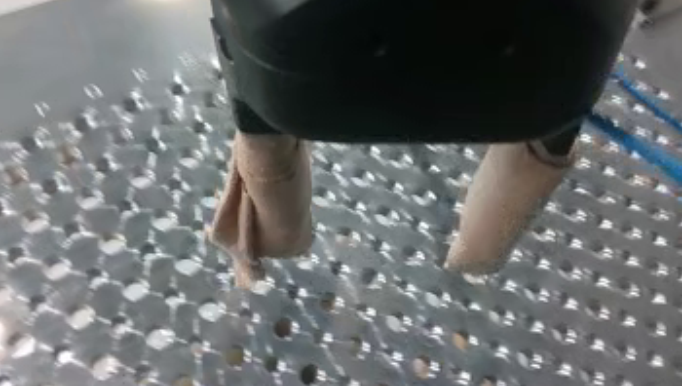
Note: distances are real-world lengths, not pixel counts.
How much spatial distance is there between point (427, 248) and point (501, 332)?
46 millimetres

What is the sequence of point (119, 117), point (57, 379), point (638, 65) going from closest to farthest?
point (57, 379)
point (119, 117)
point (638, 65)

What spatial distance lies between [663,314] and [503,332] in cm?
7.8

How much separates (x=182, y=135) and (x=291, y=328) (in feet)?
0.300

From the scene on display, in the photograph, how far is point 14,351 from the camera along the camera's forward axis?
20.5cm

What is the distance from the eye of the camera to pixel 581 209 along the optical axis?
10.73 inches

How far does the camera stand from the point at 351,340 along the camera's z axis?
229 mm

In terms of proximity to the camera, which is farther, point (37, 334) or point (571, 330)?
point (571, 330)

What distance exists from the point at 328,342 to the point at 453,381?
0.169ft

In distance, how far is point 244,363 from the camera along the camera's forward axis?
21.7 cm

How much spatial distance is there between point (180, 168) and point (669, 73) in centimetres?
25.9

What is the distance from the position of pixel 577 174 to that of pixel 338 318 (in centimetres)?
13.7

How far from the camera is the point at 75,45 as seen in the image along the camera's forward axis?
25.3cm

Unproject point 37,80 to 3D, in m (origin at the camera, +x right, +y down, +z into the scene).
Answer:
(-0.122, -0.045, 0.244)

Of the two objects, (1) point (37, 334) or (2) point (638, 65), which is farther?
(2) point (638, 65)

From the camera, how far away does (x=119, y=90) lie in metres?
0.250

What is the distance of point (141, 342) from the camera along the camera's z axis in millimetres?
214

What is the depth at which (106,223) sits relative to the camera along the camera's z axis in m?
0.228

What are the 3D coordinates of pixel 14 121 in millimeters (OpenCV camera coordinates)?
(-127, -28, 236)

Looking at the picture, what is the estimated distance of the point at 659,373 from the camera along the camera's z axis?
249 mm

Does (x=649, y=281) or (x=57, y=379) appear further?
(x=649, y=281)

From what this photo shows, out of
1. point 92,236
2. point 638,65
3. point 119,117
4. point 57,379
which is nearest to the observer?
point 57,379

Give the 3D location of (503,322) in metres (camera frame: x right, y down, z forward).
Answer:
(0.068, 0.054, 0.244)
